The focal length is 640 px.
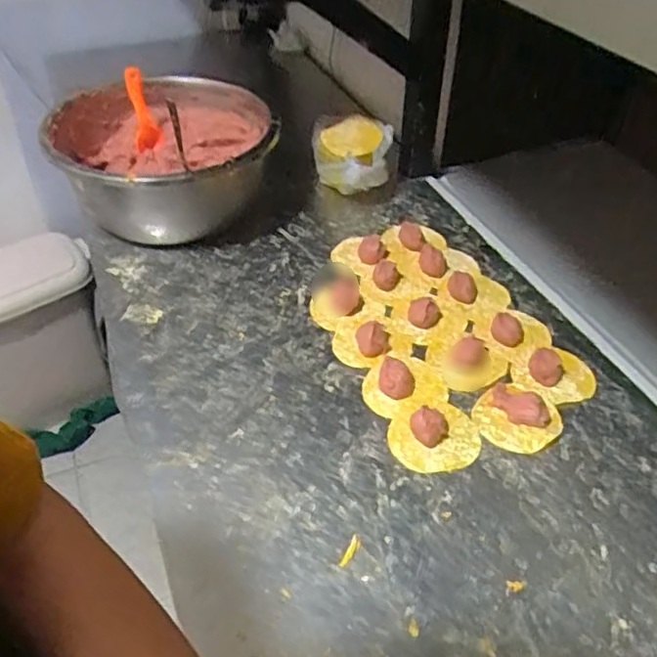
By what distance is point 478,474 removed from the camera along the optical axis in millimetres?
572

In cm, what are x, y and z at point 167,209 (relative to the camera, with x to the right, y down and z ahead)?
(-19.4, -14.4, 77.0)

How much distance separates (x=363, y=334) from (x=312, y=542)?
8.97 inches

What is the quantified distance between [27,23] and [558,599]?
4.193 ft

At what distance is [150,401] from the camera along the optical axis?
62.9cm

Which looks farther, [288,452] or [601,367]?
[601,367]

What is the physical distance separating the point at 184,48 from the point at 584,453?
3.987 feet

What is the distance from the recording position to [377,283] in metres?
0.77

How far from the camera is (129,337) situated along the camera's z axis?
0.69m

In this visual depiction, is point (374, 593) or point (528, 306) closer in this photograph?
point (374, 593)

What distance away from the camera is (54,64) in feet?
3.99

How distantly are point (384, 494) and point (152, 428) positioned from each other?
0.23 m

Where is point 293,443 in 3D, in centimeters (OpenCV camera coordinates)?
(-3.2, 10.7, 59.5)

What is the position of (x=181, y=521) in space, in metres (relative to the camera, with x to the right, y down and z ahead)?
(-0.124, 0.163, 0.537)

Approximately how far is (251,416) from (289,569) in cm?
16.2

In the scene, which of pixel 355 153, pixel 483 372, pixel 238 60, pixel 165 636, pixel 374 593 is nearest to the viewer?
pixel 165 636

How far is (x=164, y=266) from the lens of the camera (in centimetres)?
79.3

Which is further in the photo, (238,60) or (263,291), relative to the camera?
(238,60)

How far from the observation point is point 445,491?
1.832 feet

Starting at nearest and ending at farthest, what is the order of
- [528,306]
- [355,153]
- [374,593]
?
1. [374,593]
2. [528,306]
3. [355,153]

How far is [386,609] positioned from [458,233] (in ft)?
1.69

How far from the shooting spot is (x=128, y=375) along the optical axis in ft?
2.13

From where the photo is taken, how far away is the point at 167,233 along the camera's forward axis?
2.600 ft
